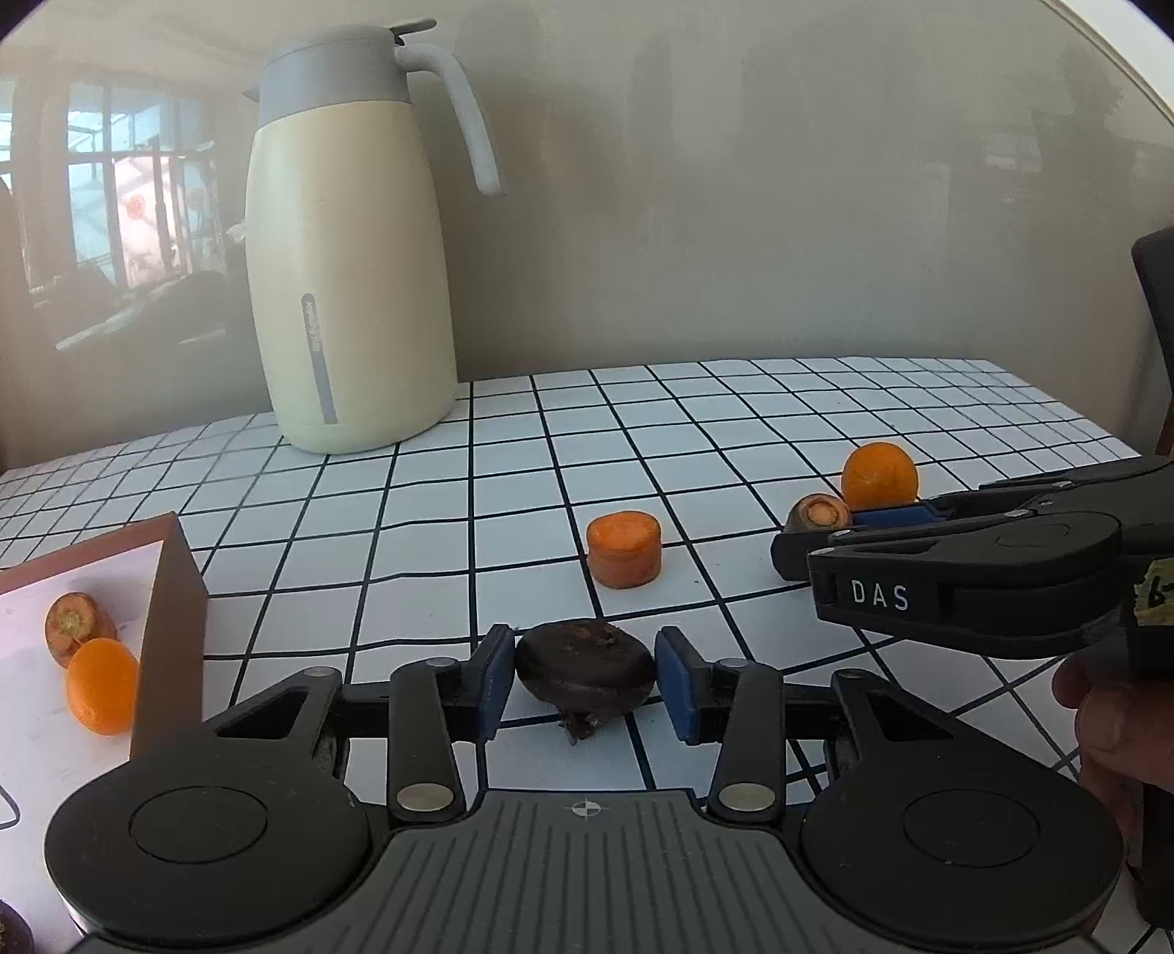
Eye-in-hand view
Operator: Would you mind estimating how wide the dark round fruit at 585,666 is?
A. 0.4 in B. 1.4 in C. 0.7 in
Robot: B.
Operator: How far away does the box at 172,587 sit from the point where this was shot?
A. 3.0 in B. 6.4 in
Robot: B.
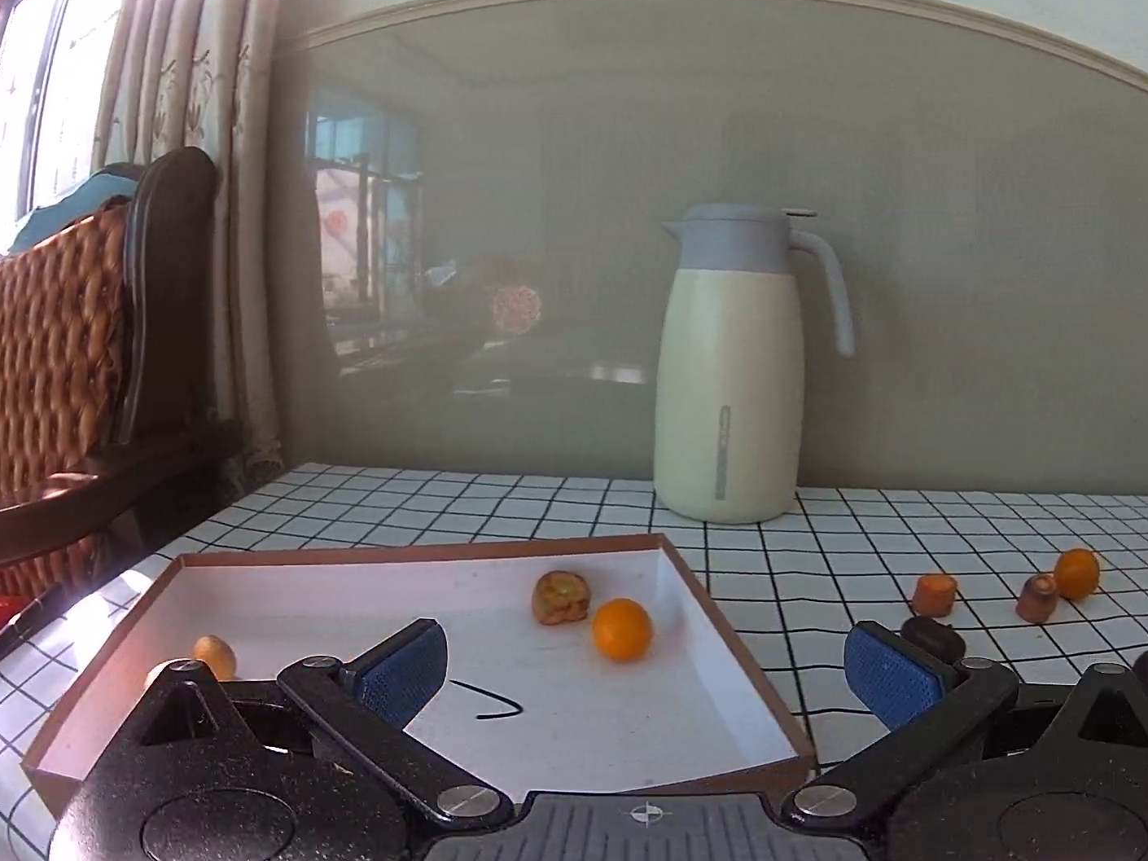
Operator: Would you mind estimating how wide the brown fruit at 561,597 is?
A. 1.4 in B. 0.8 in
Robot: A.
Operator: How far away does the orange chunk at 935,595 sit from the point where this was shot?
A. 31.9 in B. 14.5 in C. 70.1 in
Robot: B.
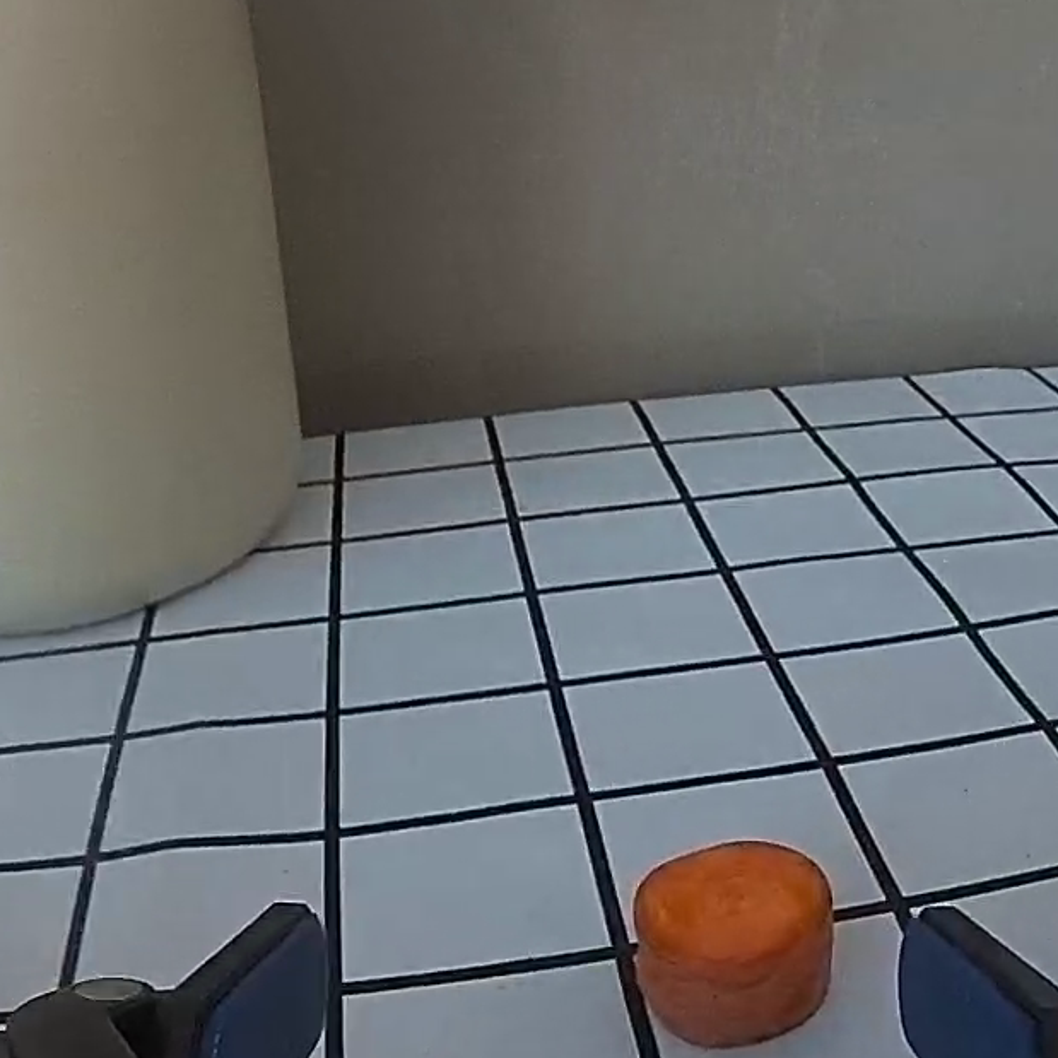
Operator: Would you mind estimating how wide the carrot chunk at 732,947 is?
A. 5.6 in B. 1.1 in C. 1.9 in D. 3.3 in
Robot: B.
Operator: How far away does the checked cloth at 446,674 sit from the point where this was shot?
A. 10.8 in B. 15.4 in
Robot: A.
